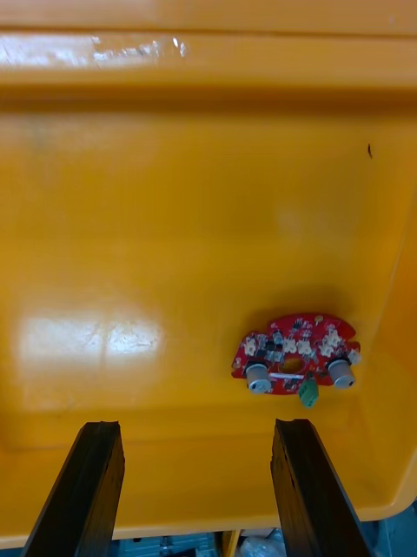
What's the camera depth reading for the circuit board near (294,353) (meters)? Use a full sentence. Seen from the camera, the circuit board near (294,353) lies at a depth of 0.246 m.
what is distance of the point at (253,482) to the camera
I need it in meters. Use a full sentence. The camera depth at the point at (253,482) is 0.273 m.
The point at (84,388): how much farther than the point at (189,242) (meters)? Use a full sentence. Taking the point at (189,242) as the reference, the point at (84,388) is farther away by 0.048 m.
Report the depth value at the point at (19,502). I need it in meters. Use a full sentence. The camera depth at the point at (19,502) is 0.253 m.
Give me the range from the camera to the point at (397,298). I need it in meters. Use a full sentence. The estimated depth of the point at (397,298) from the camera is 0.236 m.
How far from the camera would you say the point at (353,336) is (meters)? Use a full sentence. The point at (353,336) appears at a camera distance of 0.244 m.
